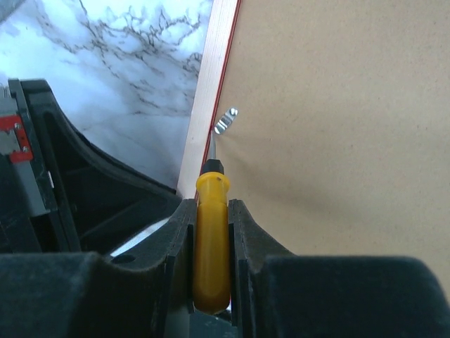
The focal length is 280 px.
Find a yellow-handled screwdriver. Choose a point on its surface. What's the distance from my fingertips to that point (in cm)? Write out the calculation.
Where the fingertips would meet: at (215, 207), depth ≈ 14.9 cm
Yellow-handled screwdriver: at (218, 286), depth ≈ 4.6 cm
Forward = object depth − fingertip depth = 4.6 − 14.9 = -10.3 cm
Right of the fingertips ≈ 0.5 cm
Down from the fingertips ≈ 0.0 cm
Straight-line distance = √(forward² + right² + down²) = √((-10.3)² + 0.5² + 0.0²) = 10.3 cm
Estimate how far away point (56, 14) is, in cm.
21.3
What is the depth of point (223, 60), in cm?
20.2
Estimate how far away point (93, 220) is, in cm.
16.9
